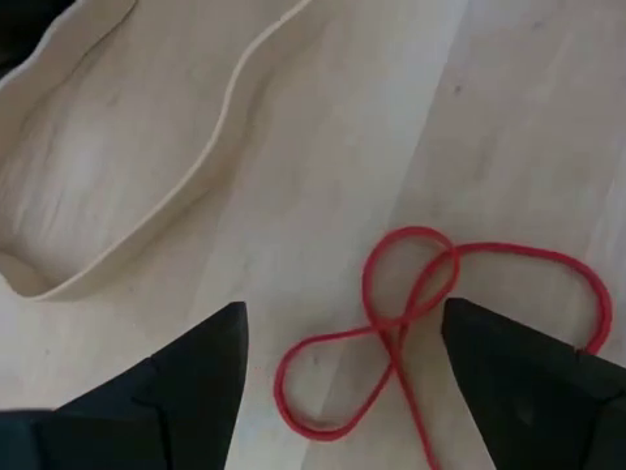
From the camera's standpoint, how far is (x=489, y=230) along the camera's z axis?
0.365 ft

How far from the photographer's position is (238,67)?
0.116 m

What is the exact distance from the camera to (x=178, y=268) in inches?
5.04

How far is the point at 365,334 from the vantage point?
0.116 metres

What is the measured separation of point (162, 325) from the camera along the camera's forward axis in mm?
128

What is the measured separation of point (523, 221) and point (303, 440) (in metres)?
0.084

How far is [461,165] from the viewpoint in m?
0.113

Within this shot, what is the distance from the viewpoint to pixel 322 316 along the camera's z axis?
4.67 inches

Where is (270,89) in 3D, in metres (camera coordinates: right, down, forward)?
(-0.013, -0.043, 0.125)

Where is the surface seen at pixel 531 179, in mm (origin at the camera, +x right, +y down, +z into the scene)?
(56, -14, 110)

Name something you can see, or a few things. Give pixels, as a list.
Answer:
- thin red rubber band (410, 317)

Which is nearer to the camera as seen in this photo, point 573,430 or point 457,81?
point 573,430

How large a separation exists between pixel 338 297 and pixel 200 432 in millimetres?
57

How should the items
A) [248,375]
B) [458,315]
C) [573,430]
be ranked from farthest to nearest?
1. [248,375]
2. [458,315]
3. [573,430]

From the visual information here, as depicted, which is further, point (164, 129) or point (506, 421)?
point (164, 129)

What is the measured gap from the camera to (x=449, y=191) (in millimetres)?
114

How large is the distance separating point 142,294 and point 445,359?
0.298 feet
